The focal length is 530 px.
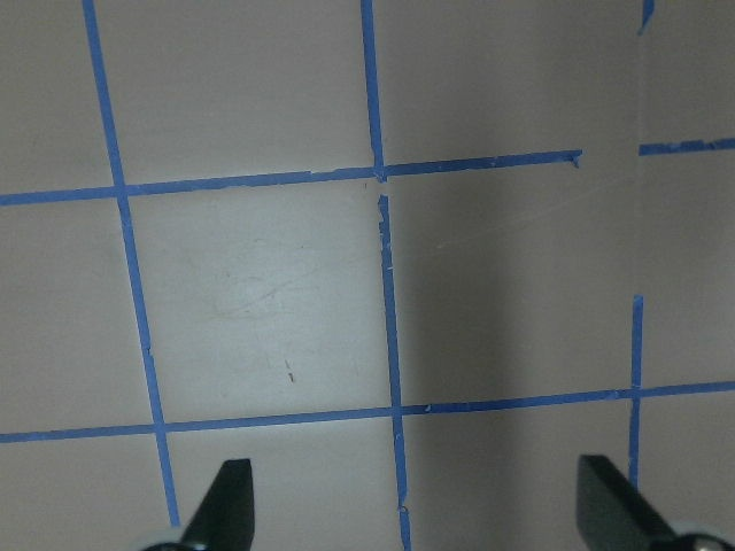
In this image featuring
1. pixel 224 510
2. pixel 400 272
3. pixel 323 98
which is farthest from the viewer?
pixel 400 272

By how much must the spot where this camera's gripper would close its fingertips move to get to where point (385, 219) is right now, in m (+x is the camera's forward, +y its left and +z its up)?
(0.335, -0.001, 0.111)

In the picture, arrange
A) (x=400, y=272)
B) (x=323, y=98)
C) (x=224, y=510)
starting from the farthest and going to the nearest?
(x=400, y=272) > (x=323, y=98) > (x=224, y=510)

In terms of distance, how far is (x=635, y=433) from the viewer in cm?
54.1

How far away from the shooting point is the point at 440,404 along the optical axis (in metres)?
0.534

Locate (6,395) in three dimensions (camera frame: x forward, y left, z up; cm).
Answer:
(52.8, 36.3, -11.8)

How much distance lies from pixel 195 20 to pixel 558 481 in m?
0.563

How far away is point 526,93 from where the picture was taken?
471mm

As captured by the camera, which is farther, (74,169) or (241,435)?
(241,435)

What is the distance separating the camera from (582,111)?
0.475 m

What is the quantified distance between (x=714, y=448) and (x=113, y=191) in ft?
2.117

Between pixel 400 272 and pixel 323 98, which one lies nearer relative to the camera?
pixel 323 98

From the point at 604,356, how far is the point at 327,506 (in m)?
0.321

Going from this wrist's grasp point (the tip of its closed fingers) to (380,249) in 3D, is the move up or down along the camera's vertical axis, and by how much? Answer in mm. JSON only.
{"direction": "up", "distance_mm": 84}

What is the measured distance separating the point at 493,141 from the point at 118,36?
0.341 meters

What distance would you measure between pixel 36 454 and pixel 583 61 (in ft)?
2.132

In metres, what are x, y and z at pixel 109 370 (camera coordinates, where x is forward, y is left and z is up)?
(0.524, 0.257, -0.091)

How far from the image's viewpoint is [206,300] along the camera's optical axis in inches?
20.08

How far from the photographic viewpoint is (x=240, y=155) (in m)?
0.482

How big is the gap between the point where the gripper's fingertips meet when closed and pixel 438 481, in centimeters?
42.4

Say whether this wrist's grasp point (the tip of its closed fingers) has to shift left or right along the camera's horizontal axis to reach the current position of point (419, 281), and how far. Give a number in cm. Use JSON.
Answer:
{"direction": "right", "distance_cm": 3.4}

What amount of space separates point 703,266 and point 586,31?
245 millimetres

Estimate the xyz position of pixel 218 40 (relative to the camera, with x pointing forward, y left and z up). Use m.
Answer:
(0.461, 0.132, 0.206)

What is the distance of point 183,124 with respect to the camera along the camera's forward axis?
0.476 metres

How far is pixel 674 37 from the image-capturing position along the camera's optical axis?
0.462m

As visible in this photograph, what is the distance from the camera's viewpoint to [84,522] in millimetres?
559
